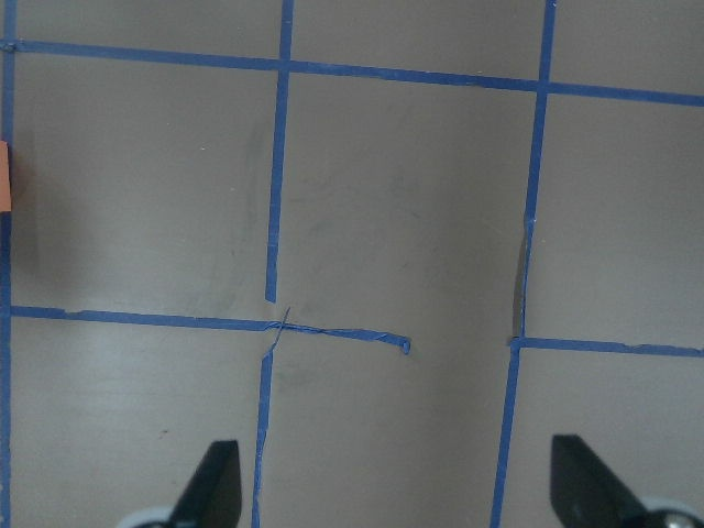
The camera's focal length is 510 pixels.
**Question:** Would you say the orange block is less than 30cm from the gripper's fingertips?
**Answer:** No.

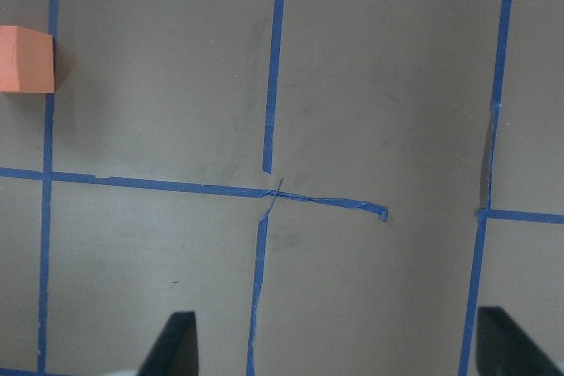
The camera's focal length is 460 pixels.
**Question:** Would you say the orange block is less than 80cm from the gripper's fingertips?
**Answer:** Yes.

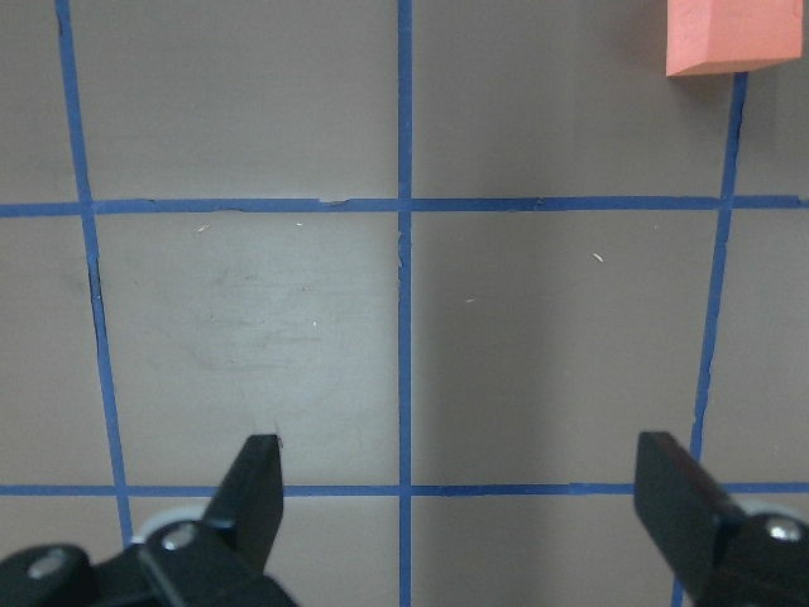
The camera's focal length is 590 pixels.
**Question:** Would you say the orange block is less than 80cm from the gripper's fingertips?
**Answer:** Yes.

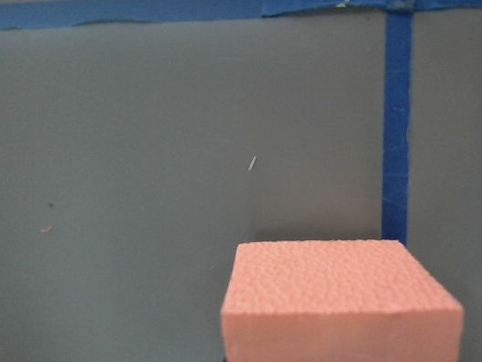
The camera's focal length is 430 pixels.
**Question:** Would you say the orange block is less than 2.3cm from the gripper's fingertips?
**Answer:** No.

